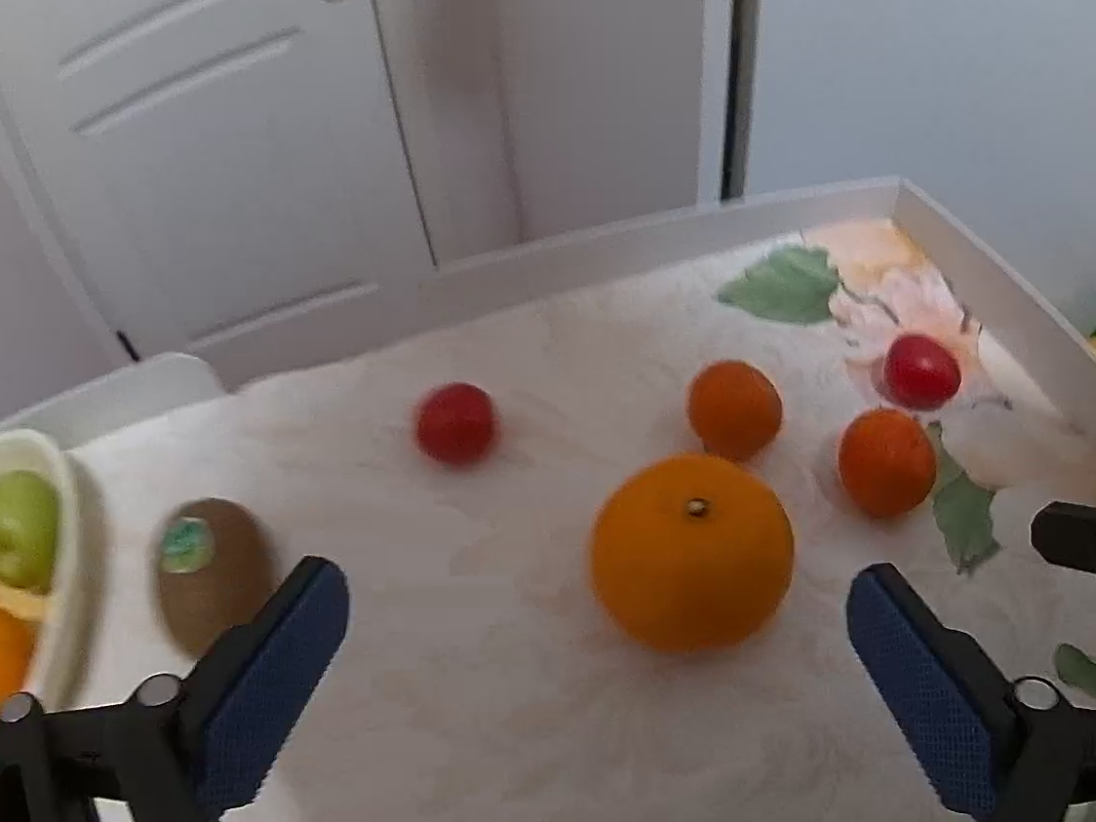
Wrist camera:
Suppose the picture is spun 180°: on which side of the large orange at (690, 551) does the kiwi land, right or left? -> right
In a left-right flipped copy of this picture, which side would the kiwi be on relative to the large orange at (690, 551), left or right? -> right
